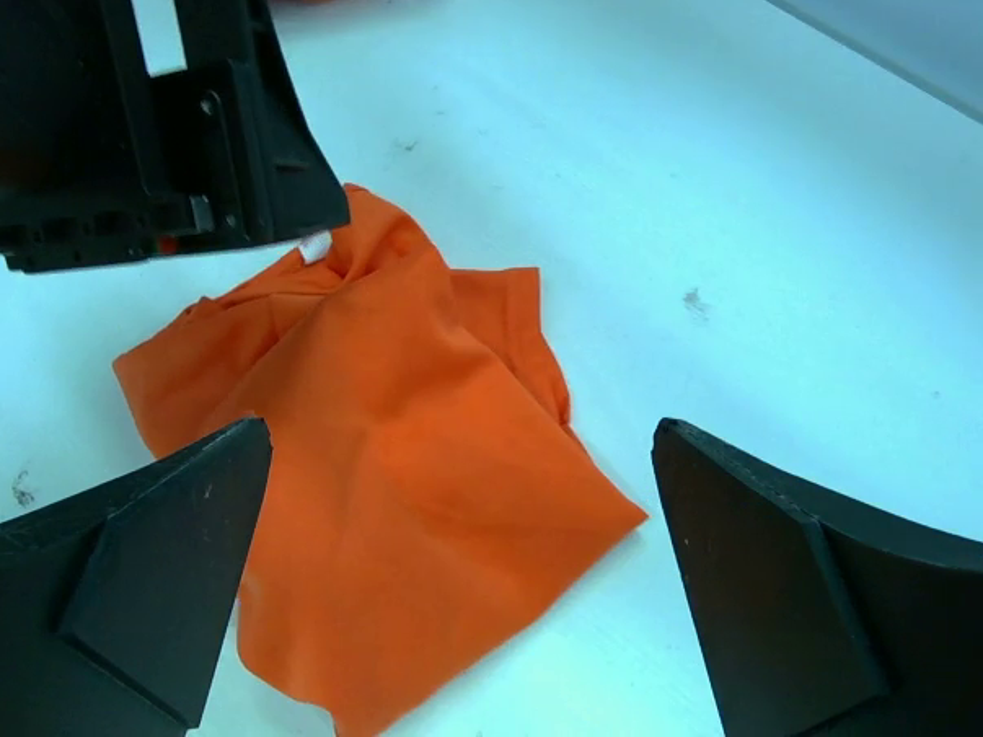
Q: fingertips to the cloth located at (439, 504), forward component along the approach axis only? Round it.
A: 4 cm
